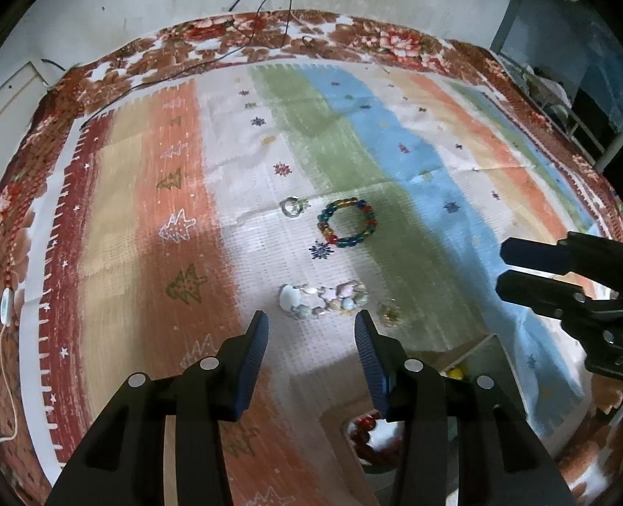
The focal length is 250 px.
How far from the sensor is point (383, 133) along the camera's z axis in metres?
0.356

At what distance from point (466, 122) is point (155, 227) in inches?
25.59

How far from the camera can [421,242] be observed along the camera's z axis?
0.265 metres

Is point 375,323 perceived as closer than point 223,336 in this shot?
No

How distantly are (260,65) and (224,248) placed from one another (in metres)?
0.472

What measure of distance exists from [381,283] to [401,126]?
30.2 centimetres

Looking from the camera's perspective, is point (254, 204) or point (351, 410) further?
point (254, 204)

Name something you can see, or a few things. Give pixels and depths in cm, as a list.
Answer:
- striped cloth (389, 159): 32.6 cm

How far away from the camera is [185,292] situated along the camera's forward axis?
20.5cm

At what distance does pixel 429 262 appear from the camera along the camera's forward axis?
0.254 metres

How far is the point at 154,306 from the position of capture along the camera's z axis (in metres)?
0.194

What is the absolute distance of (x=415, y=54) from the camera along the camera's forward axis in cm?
64.2

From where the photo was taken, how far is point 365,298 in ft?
0.734

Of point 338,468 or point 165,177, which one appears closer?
point 338,468

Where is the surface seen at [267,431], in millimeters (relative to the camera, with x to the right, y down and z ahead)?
(-34, 137, 154)

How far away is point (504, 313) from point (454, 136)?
35.4 cm

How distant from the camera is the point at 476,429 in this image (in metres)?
0.045

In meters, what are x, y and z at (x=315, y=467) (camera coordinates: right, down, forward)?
(0.003, 0.168, 0.144)
